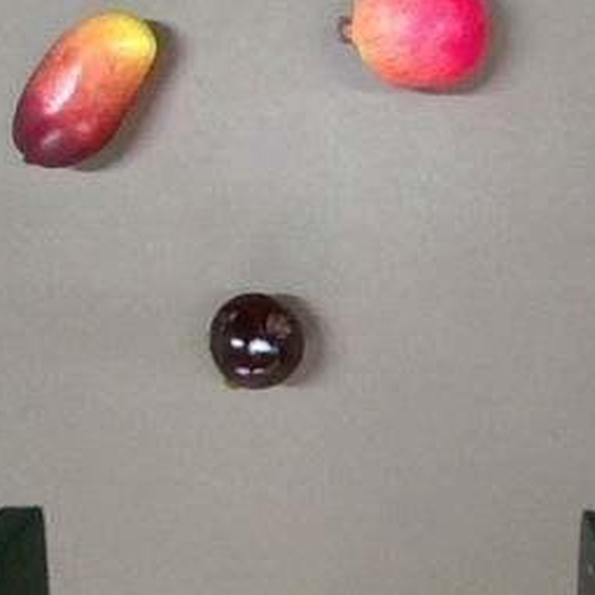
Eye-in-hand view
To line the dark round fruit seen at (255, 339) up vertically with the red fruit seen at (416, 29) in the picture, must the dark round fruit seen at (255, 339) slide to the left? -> No.
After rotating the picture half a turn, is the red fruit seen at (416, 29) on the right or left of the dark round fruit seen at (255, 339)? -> Left.
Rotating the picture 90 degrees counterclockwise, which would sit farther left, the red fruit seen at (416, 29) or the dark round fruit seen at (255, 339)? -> The red fruit.
